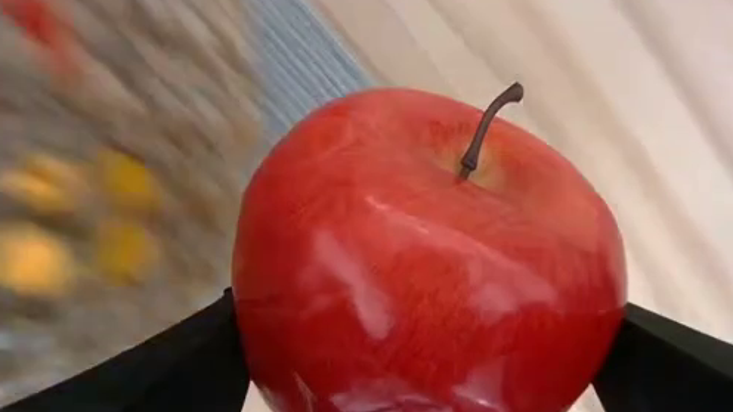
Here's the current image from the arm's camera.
Compute the depth of the point at (209, 378) in camera coordinates. [cm] Tell me briefly.
Answer: 8.0 centimetres, roughly.
Depth of the point at (367, 248) from the viewer? [cm] Tell me briefly.
Answer: The point at (367, 248) sits about 7.4 centimetres away.
Length of the straight line joining the point at (609, 158) and the point at (367, 248)? [cm] Tell me briefly.
Answer: Straight line: 16.7 centimetres.
The red apple at (426, 272) and the point at (510, 142): which of them is farther from the lens? Tell me briefly.
Answer: The point at (510, 142).
What's the camera's distance to the point at (609, 158)? [cm] Tell me briefly.
Answer: Looks like 20.2 centimetres.
